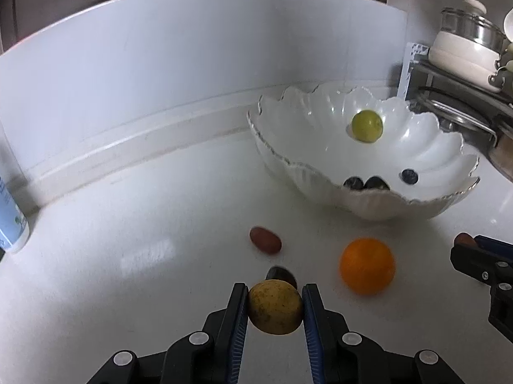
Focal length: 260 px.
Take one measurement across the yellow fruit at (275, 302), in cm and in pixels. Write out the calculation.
Real size: about 2.5 cm
Edges: (275, 279), (275, 335)
Size in pixels = 335 - 279 = 56 px
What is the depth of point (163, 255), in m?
0.220
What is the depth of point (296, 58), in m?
0.361
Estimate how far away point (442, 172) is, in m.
0.276
